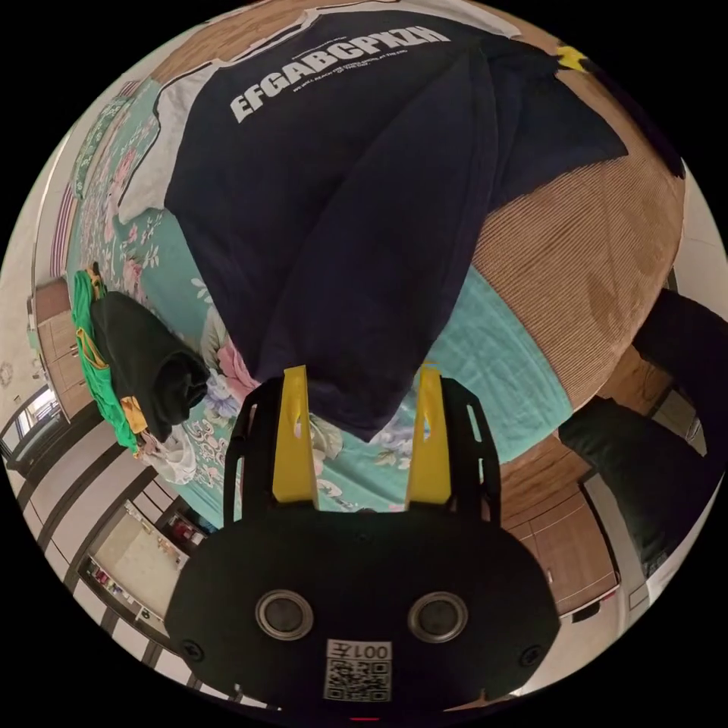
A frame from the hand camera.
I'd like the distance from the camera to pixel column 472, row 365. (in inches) That's 8.3 in.
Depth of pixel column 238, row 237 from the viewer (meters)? Around 0.209 m.
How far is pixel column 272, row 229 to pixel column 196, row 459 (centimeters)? They're about 64.2 cm apart.
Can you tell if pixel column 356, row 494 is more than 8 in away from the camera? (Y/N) Y
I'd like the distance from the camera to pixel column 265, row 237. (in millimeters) Approximately 205 mm.
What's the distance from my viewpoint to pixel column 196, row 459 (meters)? Its depth is about 0.475 m.
